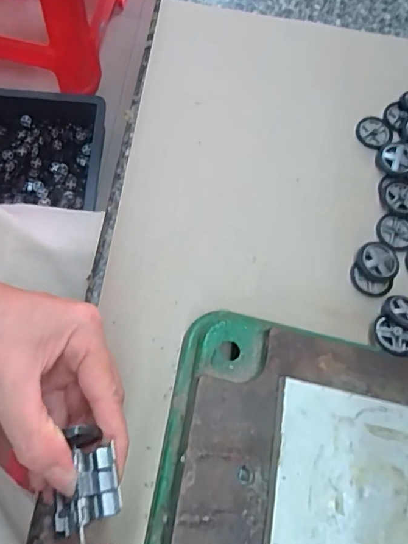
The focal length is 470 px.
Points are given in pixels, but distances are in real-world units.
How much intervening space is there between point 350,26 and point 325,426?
1.098 ft

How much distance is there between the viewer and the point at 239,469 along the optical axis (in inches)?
10.88

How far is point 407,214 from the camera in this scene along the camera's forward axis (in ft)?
1.204

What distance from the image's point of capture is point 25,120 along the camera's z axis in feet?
3.341

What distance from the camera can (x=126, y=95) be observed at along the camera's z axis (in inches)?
51.59

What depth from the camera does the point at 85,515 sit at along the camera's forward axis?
23.6 centimetres

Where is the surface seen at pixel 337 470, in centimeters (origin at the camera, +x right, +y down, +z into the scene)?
(6.2, 9.1, 27.3)

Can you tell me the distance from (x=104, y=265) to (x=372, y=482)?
0.626 feet

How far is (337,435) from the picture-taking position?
0.906 ft

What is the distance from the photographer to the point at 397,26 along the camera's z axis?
416 millimetres

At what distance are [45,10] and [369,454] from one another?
0.938 m

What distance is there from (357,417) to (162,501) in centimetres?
11.5

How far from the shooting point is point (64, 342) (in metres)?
0.249

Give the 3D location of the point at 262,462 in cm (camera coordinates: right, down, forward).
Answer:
(2.6, 9.1, 27.9)

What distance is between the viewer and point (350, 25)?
40.9 cm

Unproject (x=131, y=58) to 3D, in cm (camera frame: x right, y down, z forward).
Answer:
(-21.1, -62.0, 123.8)
